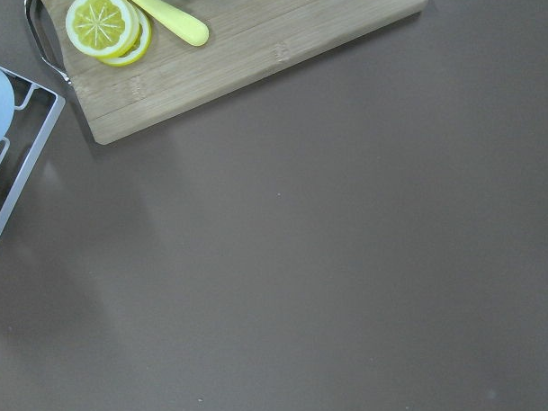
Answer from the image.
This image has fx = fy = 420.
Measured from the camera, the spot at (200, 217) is 0.389 m away.
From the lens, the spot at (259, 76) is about 0.383 m away.
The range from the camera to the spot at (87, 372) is 0.383 m.
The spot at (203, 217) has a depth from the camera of 0.389 m.
